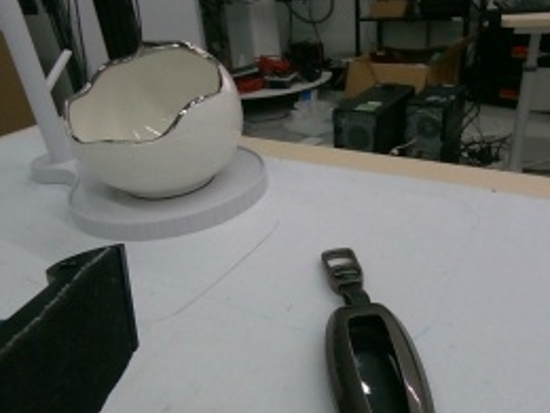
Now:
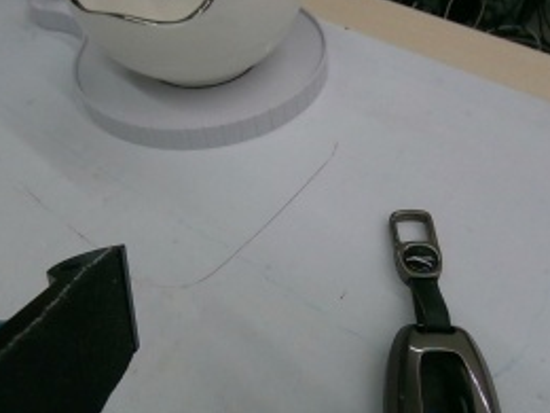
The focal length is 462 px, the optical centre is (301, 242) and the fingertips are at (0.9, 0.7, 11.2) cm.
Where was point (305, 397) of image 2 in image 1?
[263, 373]
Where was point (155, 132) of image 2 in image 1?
[134, 226]
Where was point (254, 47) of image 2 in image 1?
[209, 162]
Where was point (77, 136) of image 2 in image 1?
[68, 241]
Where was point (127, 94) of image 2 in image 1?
[112, 208]
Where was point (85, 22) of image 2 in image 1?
[81, 155]
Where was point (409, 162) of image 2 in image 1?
[334, 225]
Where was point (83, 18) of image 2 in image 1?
[80, 151]
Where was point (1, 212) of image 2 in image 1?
[4, 294]
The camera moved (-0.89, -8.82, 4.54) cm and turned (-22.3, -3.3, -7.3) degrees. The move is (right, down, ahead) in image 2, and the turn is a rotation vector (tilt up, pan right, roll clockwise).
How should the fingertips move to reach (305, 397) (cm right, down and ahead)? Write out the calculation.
Same point in image 1: (263, 373)
Lens distortion: small
Corrected for the turn = (263, 373) rotated by (22.3, 3.3, 7.3) degrees = (286, 186)
Disparity in y = 186 - 397 = -211 px
Pixels from centre = 186 - 242 = -56 px
Depth = (focal length × move down - pixels from centre × move ahead) / disparity = (462 × (-8.82) - (-56) × 4.54) / (-211) = (-4074.84 - (-254.24)) / (-211) = -3820.6 / (-211) = 18.1 cm
Right of the camera = (x - centre x) × depth / focal length = (305 - 301) × 18.1 / 462 = 0.2 cm
Down from the camera = (y - centre y) × depth / focal length = (397 - 242) × 18.1 / 462 = 6.1 cm
Offset = (right, down, depth) - fingertips = (0.2, 6.1, 18.1) - (0.9, 0.7, 11.2) = (-0.7, 5.4, 6.9) cm
Would closing now pinch that exact spot? no
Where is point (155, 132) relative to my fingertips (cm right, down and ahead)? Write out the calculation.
Same point in image 1: (134, 226)
Lens distortion: small
Corrected for the turn = (134, 226) rotated by (22.3, 3.3, 7.3) degrees = (164, 14)
Disparity in y = 14 - 132 = -118 px
Pixels from centre = 14 - 242 = -228 px
Depth = (focal length × move down - pixels from centre × move ahead) / disparity = (462 × (-8.82) - (-228) × 4.54) / (-118) = (-4074.84 - (-1035.12)) / (-118) = -3039.72 / (-118) = 25.8 cm
Right of the camera = (x - centre x) × depth / focal length = (155 - 301) × 25.8 / 462 = -8.2 cm
Down from the camera = (y - centre y) × depth / focal length = (132 - 242) × 25.8 / 462 = -6.1 cm
Offset = (right, down, depth) - fingertips = (-8.2, -6.1, 25.8) - (0.9, 0.7, 11.2) = (-9.1, -6.8, 14.6) cm
Would closing now pinch that exact spot? no
